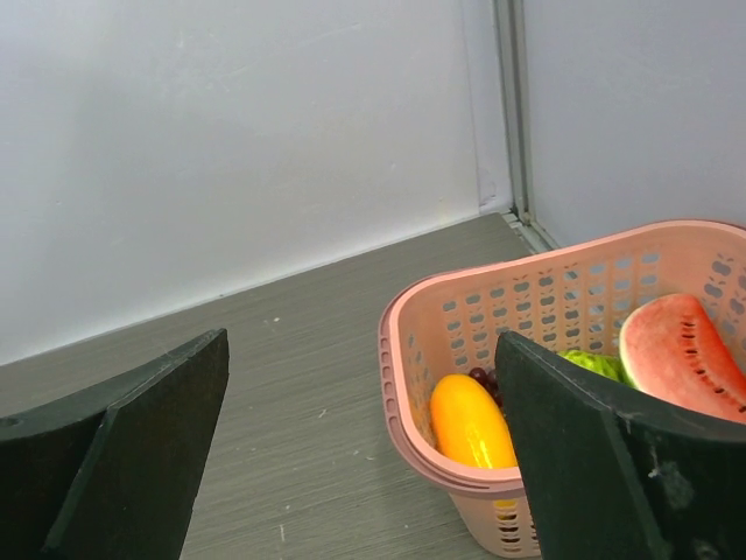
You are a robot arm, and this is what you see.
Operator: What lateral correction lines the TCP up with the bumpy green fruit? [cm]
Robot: Maybe 21.2 centimetres to the right.
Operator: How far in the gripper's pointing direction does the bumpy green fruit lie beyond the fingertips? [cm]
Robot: Roughly 12.1 centimetres.
